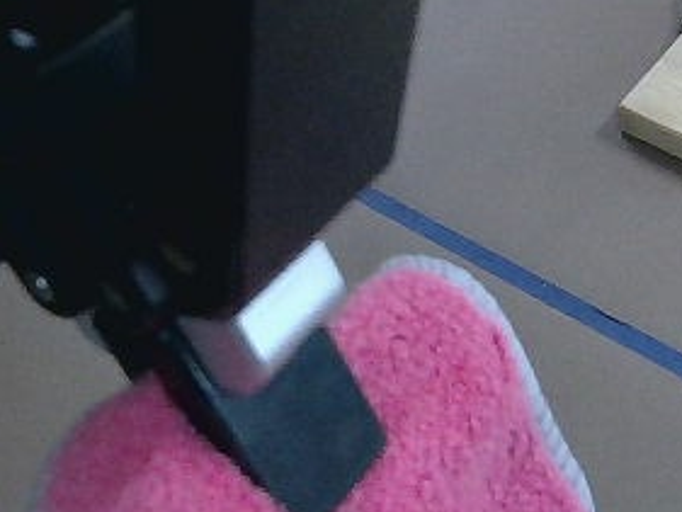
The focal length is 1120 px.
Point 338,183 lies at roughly 13 centimetres from the camera.
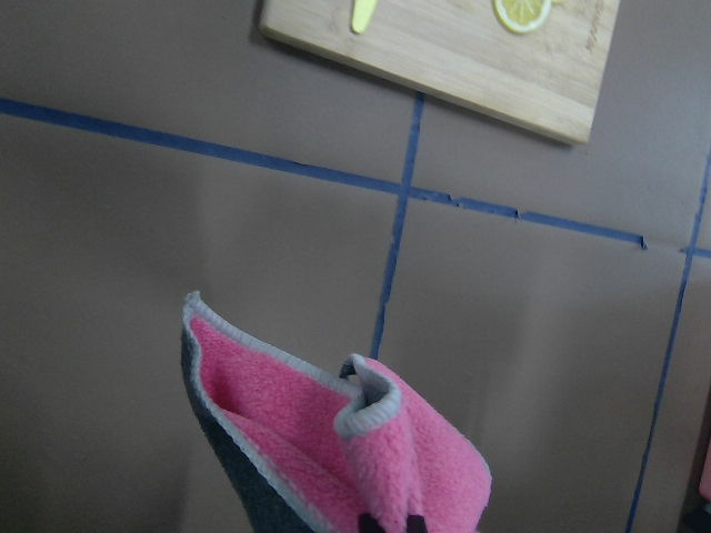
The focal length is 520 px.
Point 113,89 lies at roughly 36 centimetres from the camera.
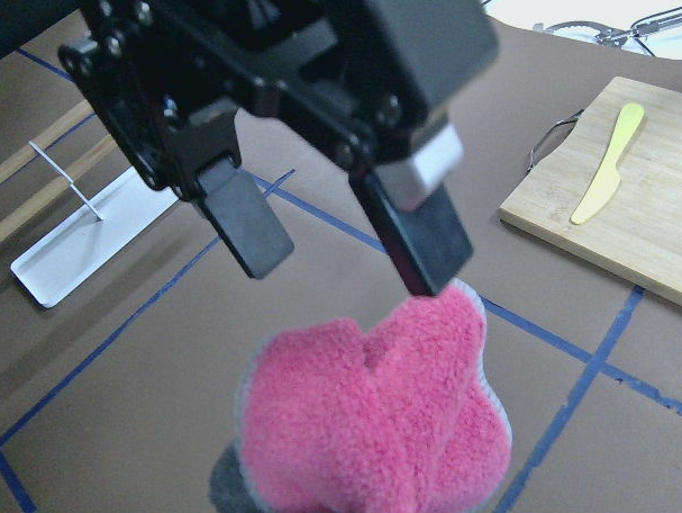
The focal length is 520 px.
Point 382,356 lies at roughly 16 centimetres from the camera.
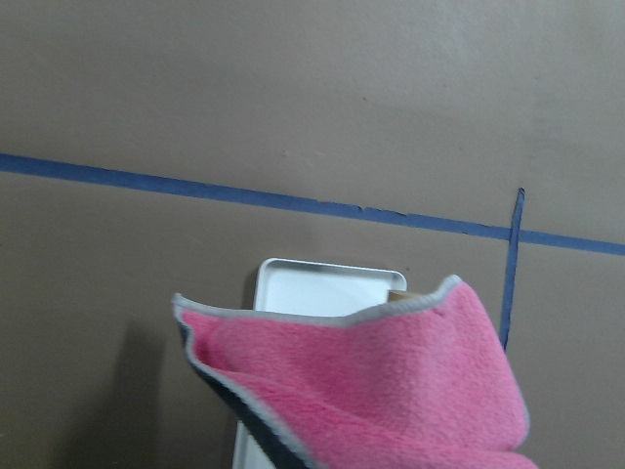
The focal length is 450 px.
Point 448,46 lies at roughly 34 centimetres from the camera.
